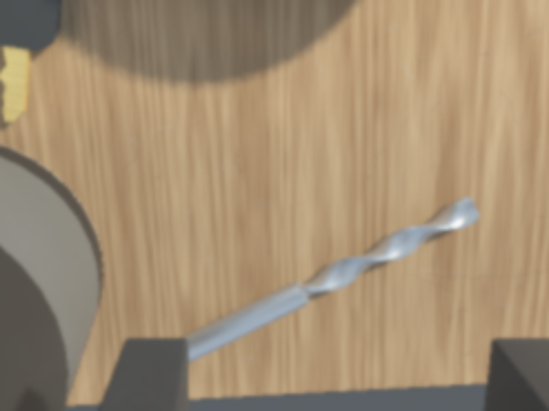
**Question:** Compute the depth of pixel (18, 5) in camera coordinates. Roughly is fine.
**Answer:** 15 centimetres

**Question:** How far is the key @ (16, 23) from me, looking through this camera? Roughly is fine.
**Answer:** 16 centimetres

**Question:** Depth of pixel (90, 409) from the viewer? Roughly is fine.
**Answer:** 20 centimetres

**Question:** What's the depth to pixel (458, 214)? Roughly is fine.
**Answer:** 18 centimetres

**Question:** Depth to pixel (536, 12), please. Roughly is fine.
**Answer:** 17 centimetres

**Question:** In three-dimensional space, how far apart are pixel (90, 409) and the key @ (16, 23)? Roughly is fine.
**Answer:** 11 centimetres

